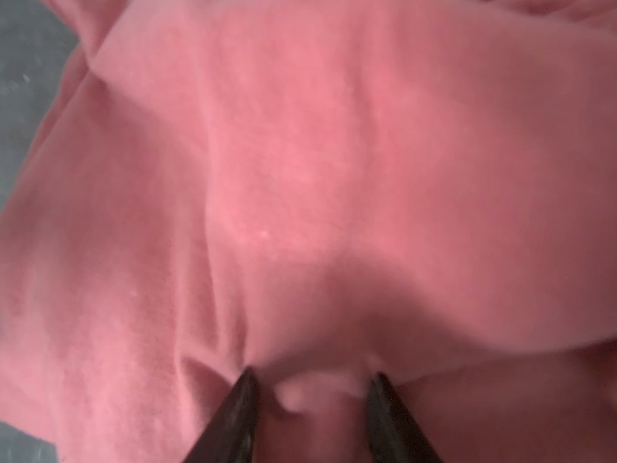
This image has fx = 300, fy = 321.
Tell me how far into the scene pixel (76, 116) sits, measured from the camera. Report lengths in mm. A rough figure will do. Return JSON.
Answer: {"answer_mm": 114}
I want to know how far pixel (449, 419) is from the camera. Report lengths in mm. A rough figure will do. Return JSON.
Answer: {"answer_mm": 86}
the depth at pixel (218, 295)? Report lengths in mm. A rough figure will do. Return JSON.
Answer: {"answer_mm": 95}
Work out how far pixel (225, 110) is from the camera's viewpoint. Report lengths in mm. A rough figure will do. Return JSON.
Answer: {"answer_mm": 87}
